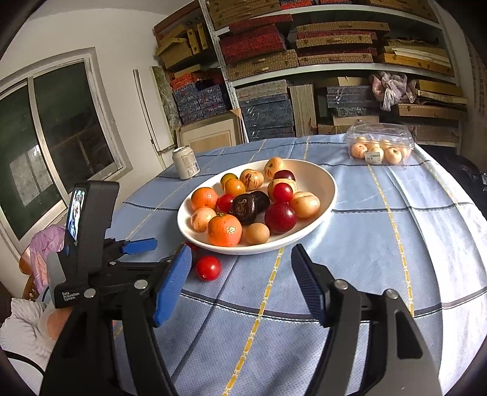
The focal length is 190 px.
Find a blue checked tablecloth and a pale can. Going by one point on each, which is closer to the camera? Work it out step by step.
Blue checked tablecloth: at (380, 244), depth ≈ 17.8 cm
Pale can: at (186, 162), depth ≈ 50.9 cm
Comparison: 17.8 < 50.9
Closer to the camera: blue checked tablecloth
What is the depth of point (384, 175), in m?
0.291
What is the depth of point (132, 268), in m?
0.145
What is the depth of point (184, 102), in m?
1.535
